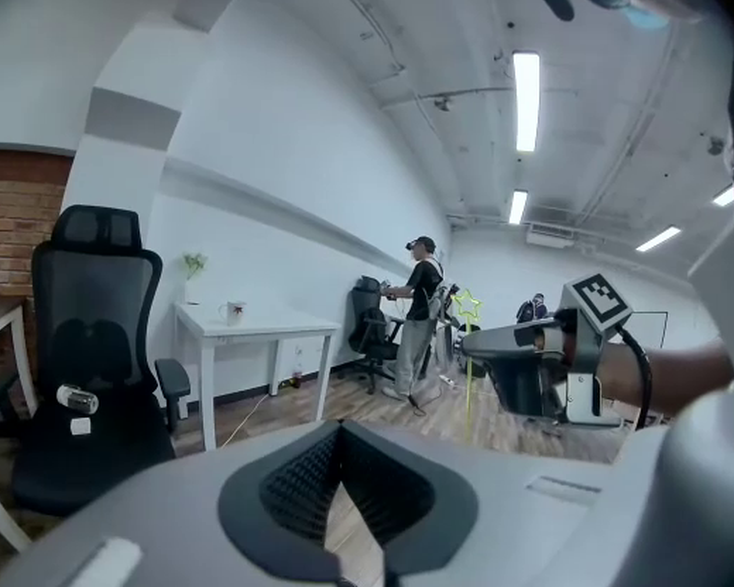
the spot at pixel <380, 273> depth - 9.4 ft
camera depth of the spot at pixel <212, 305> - 3.4 ft
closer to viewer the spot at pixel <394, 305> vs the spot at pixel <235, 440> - the spot at pixel <235, 440>
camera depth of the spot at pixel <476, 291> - 16.2 ft
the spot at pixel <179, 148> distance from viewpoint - 2.3 ft
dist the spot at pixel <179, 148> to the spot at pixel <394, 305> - 9.8 ft
